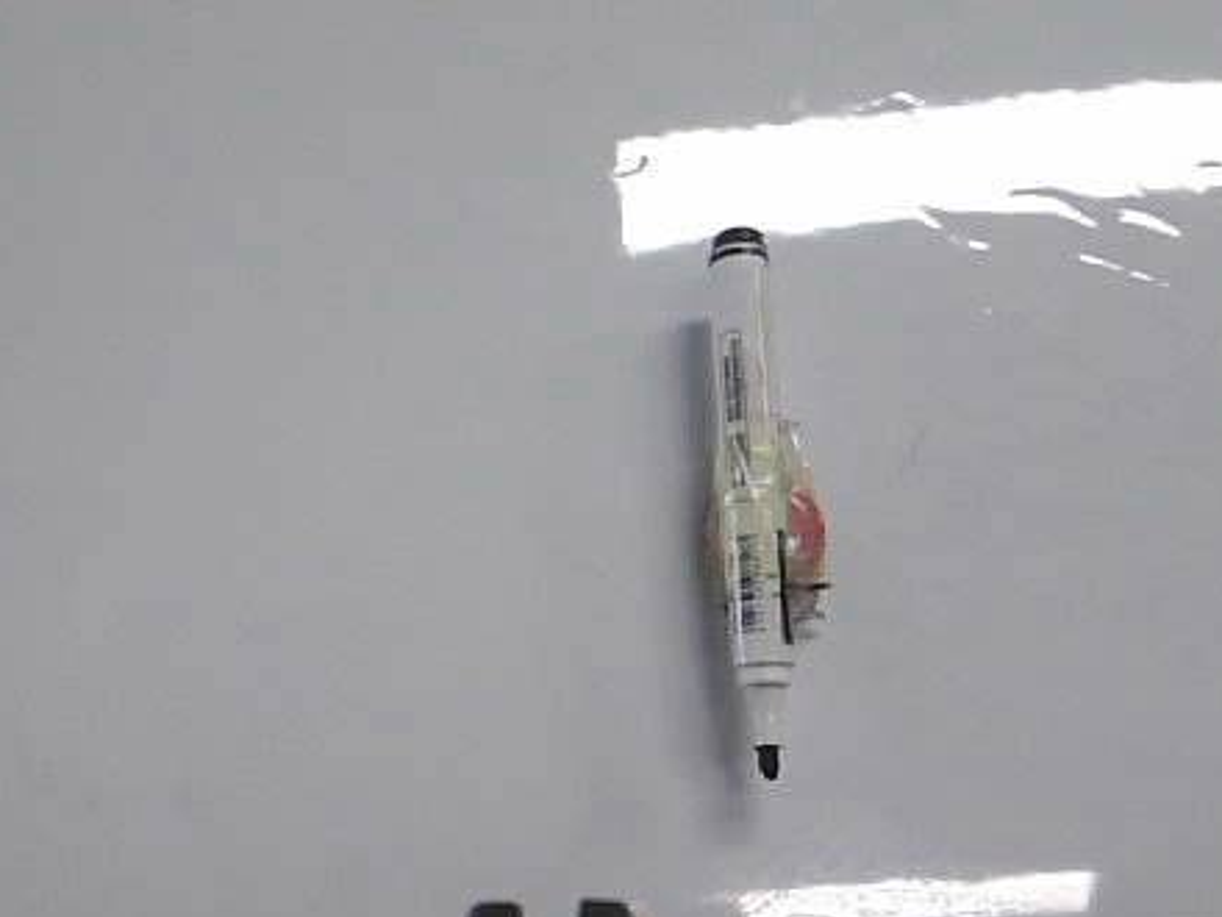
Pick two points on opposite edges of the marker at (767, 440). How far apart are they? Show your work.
Physical size: about 13.3 cm
Edges: (763, 236), (774, 778)
Size in the image = sqrt((774 - 763)^2 + (778 - 236)^2) = 542 px
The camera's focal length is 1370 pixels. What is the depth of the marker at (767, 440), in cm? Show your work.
Depth = focal length * physical size / size in the image = 1370 * 13.3 / 542 = 33.6 cm
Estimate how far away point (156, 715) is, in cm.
33.3
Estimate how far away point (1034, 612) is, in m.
0.343
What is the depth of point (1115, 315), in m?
0.364
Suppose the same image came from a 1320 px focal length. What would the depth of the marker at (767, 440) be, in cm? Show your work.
Depth = focal length * physical size / size in the image = 1320 * 13.3 / 542 = 32.4 cm
